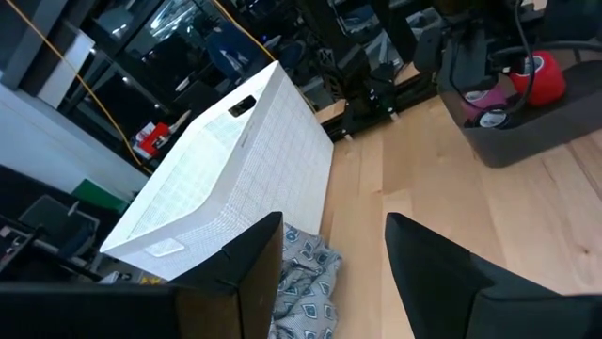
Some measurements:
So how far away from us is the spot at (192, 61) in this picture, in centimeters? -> 326.8 centimeters, roughly.
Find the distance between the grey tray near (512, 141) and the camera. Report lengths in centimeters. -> Approximately 36.9 centimeters.
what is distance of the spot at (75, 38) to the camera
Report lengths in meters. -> It's roughly 2.987 meters from the lens.
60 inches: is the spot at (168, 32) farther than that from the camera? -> yep
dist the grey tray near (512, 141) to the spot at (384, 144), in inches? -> Around 9.9 inches.
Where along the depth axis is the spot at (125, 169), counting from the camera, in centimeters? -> 350.9 centimeters from the camera.
